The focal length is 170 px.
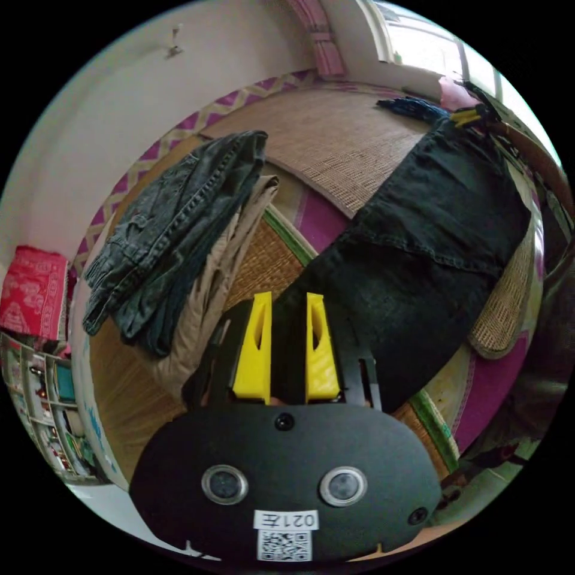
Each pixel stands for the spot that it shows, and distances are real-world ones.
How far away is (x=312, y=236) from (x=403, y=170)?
265mm

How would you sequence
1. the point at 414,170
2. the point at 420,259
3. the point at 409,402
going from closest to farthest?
the point at 409,402
the point at 420,259
the point at 414,170

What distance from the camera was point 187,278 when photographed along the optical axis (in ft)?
0.744

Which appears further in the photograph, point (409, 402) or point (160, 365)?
point (160, 365)

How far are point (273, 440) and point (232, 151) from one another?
0.338 metres

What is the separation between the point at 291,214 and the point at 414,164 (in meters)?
0.320

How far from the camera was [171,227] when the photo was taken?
18.6cm

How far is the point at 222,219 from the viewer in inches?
9.82

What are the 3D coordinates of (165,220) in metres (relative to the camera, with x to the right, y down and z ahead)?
(-0.177, -0.102, 0.188)

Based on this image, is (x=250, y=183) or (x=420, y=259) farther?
(x=250, y=183)

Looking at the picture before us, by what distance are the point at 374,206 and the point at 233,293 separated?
0.272 meters

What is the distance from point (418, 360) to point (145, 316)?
361 millimetres

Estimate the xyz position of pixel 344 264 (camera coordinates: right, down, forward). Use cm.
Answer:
(7.2, -3.8, 22.1)

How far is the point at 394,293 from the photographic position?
0.636 feet

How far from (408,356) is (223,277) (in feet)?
0.923

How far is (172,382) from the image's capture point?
0.191 metres

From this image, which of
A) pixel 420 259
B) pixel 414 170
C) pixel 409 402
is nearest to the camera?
pixel 409 402

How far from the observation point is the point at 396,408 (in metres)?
0.152

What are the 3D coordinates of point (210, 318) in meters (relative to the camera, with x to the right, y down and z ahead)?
(-0.122, 0.039, 0.239)

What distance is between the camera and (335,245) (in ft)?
0.766

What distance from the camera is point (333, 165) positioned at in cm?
31.5

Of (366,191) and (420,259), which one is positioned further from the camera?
(366,191)

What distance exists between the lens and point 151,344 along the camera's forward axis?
19.8cm
